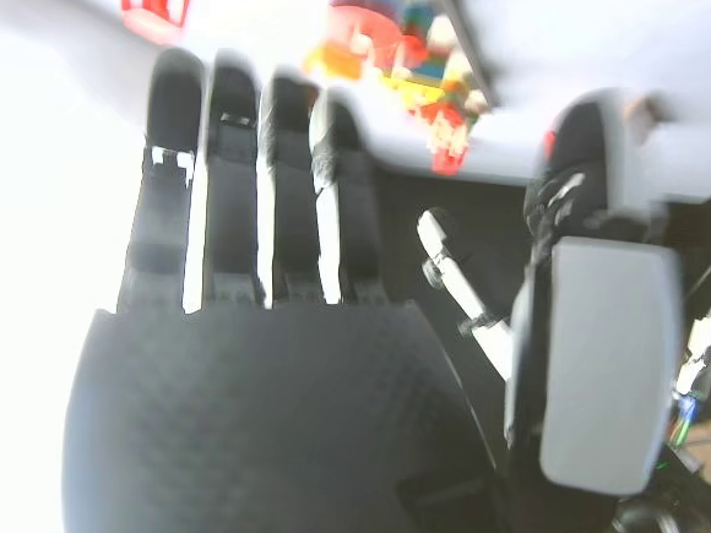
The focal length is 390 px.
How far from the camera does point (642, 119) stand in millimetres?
358

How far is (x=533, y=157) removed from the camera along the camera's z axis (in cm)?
57.5

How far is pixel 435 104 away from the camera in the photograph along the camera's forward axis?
0.342 meters

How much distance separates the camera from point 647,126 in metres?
0.372

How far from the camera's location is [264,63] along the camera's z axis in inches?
16.66
